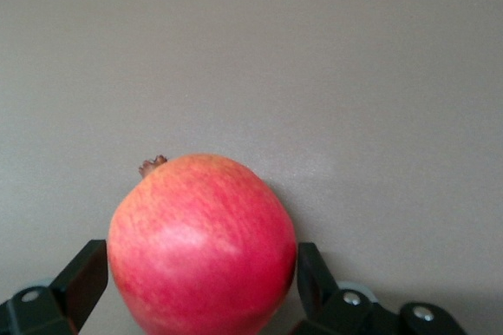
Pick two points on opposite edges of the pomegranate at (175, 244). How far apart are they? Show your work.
Real size: about 7.7 cm
Opposite edges: (107, 244), (296, 244)
Apparent size = 296 - 107 = 189 px
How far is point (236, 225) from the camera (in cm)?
12.4
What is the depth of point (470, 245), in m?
0.150
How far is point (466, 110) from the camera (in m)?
0.167
